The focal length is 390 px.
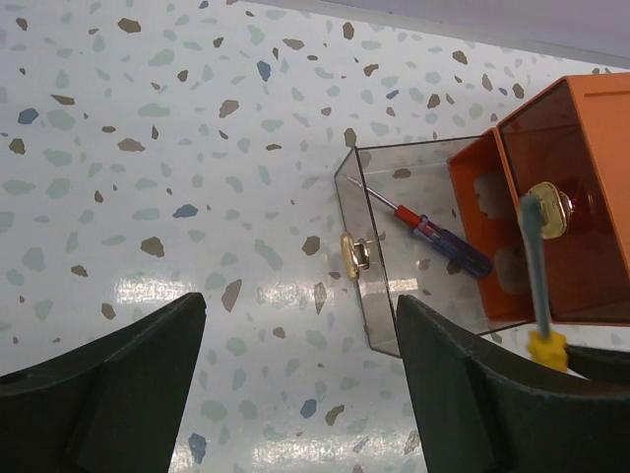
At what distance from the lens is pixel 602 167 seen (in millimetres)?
238

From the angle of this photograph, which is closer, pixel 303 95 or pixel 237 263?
pixel 237 263

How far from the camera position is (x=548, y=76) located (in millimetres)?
444

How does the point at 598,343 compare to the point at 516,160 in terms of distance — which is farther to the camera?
the point at 598,343

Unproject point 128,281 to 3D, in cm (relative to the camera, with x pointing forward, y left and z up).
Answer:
(30.0, 15.2, -3.3)

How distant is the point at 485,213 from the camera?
381 mm

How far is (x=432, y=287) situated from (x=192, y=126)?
261 millimetres

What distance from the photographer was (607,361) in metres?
0.172

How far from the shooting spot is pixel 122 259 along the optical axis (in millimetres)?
302

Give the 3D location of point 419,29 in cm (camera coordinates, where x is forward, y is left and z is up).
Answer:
(41.7, -10.8, 23.1)

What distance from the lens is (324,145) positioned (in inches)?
14.22

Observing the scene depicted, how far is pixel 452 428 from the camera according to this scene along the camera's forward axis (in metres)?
0.090

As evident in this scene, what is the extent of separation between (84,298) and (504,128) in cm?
35.6

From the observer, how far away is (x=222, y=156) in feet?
1.105

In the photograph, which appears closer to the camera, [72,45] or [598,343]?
[72,45]

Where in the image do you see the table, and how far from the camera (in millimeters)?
(148, 148), 323 millimeters

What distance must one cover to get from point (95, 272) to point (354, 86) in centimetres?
28.7

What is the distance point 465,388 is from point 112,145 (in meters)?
0.331
